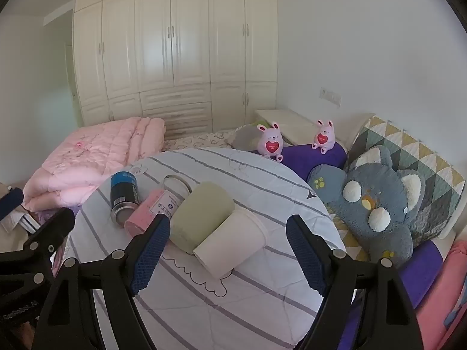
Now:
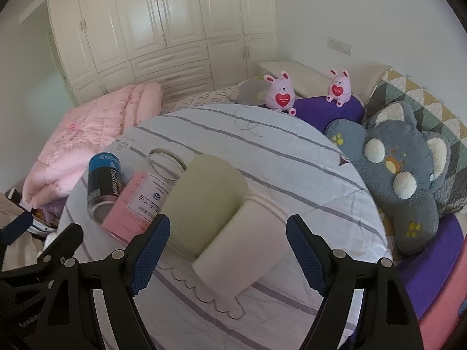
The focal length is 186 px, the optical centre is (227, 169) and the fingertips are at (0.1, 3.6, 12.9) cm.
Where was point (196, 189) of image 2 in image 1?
[201, 203]
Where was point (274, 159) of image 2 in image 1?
[256, 192]
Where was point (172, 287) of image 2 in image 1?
[174, 273]
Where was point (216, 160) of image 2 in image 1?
[215, 187]
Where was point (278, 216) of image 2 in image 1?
[256, 224]
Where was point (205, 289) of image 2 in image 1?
[199, 274]
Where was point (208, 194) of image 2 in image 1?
[209, 207]
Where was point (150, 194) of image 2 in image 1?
[166, 204]
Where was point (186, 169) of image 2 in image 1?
[191, 192]
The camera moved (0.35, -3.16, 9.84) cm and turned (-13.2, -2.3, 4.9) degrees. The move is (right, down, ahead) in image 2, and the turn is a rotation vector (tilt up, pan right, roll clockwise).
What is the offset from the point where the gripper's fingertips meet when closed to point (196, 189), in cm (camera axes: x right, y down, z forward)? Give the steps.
In image 1: (201, 203)
Lens distortion: small
Corrected for the turn = (201, 203) rotated by (13.2, 2.3, -4.9) degrees = (210, 161)
Disparity in y = 161 − 189 = -28 px
Pixels from centre = 161 − 169 = -8 px
Depth = (focal length × move down − pixels from centre × move ahead) ÷ disparity = (186 × (-3.16) − (-8) × 9.84) ÷ (-28) = (-587.76 − (-78.72)) ÷ (-28) = -509.04 ÷ (-28) = 18.2 cm
Right of the camera = (x − centre x) × depth ÷ focal length = (196 − 227) × 18.2 ÷ 186 = -3.0 cm
Down from the camera = (y − centre y) × depth ÷ focal length = (189 − 169) × 18.2 ÷ 186 = 2.0 cm
From the fingertips = (right, down, depth) − fingertips = (-3.0, 2.0, 18.2) − (0.1, 3.6, 12.9) = (-3.1, -1.6, 5.3) cm
Is that point where the fingertips would close? no
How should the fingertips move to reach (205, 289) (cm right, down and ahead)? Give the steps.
In image 1: (199, 274)
Lens distortion: large, but it has little effect on this depth
Corrected for the turn = (199, 274) rotated by (13.2, 2.3, -4.9) degrees = (215, 224)
Disparity in y = 224 − 289 = -65 px
Pixels from centre = 224 − 169 = 55 px
Depth = (focal length × move down − pixels from centre × move ahead) ÷ disparity = (186 × (-3.16) − 55 × 9.84) ÷ (-65) = (-587.76 − 541.2) ÷ (-65) = -1128.96 ÷ (-65) = 17.4 cm
Right of the camera ≈ -2.4 cm
Down from the camera ≈ 13.4 cm
From the fingertips = (right, down, depth) − fingertips = (-2.4, 13.4, 17.4) − (0.1, 3.6, 12.9) = (-2.5, 9.8, 4.5) cm
Is that point where the fingertips would close? no
